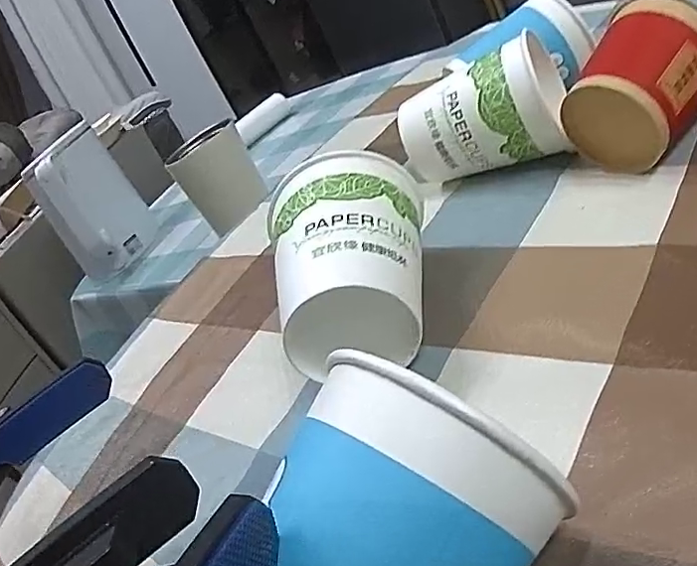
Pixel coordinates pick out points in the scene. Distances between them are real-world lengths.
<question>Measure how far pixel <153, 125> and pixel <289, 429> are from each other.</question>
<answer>161.4 cm.</answer>
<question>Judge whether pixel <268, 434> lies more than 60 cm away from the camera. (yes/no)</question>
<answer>No.</answer>
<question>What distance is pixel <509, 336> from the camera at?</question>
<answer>23.2 cm.</answer>
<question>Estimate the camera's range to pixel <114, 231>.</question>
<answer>90.4 cm.</answer>
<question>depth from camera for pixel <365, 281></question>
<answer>22.3 cm.</answer>
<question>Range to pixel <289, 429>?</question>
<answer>25.7 cm.</answer>
